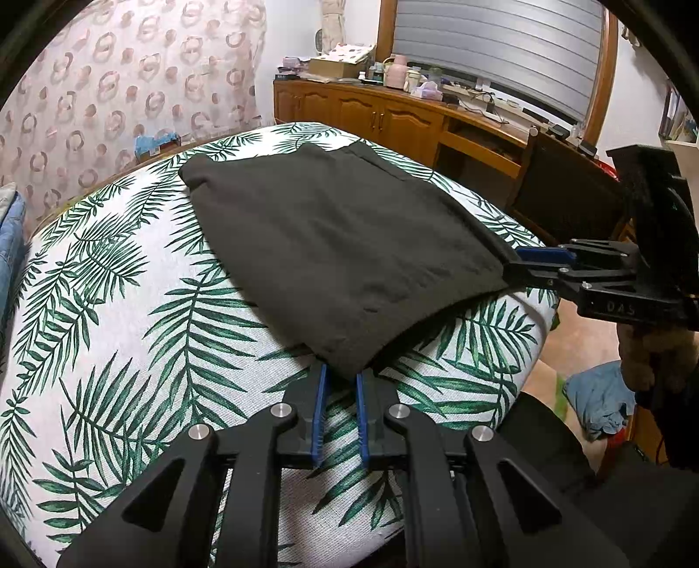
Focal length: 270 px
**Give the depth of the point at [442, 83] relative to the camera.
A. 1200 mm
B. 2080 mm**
A

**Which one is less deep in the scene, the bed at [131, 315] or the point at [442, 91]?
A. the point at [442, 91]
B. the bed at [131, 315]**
B

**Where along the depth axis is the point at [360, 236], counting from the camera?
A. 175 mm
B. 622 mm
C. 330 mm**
A

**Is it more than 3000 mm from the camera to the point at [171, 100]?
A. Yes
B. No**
B

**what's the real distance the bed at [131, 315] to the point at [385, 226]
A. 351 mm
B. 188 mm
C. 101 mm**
B

